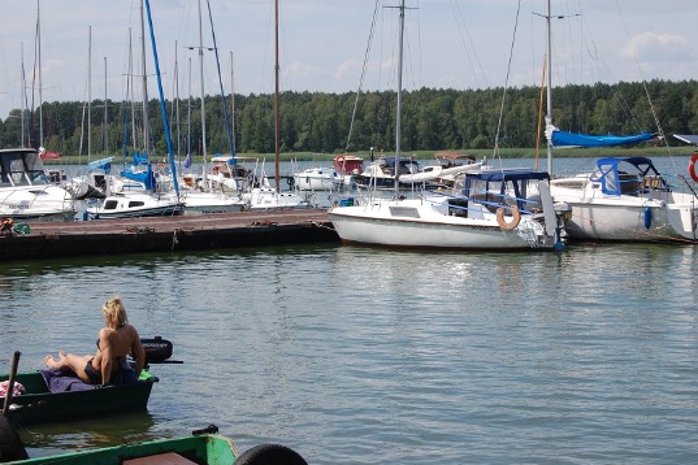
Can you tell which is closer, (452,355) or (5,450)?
(5,450)

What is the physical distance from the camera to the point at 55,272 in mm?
33359

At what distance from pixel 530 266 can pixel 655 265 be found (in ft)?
11.2

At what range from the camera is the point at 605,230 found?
38.7m

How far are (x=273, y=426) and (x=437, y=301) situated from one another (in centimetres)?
1196

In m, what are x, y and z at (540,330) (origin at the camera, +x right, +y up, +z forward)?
(3.60, -1.85, 23.07)

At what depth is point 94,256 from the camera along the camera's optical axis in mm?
36790

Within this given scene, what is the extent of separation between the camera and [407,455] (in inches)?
565

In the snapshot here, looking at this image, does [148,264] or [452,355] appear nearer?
[452,355]

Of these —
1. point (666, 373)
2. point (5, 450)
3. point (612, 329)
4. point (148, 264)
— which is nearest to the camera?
point (5, 450)

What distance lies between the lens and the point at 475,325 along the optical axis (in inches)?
937

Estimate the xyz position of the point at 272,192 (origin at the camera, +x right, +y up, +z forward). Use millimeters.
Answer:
(-3201, 1655, 51157)

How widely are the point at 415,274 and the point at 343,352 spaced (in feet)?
39.1

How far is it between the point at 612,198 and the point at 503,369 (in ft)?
67.0

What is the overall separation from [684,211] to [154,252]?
1645cm

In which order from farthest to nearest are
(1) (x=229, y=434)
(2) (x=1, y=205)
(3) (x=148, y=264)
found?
(2) (x=1, y=205)
(3) (x=148, y=264)
(1) (x=229, y=434)

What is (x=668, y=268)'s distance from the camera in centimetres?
3284

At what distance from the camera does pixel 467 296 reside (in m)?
28.0

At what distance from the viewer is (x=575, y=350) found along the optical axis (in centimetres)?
2080

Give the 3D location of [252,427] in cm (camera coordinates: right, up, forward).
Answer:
(-123, -250, 1567)

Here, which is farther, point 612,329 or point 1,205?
point 1,205

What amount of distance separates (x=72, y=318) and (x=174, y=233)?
12.8 meters

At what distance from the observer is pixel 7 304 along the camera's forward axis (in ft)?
89.3
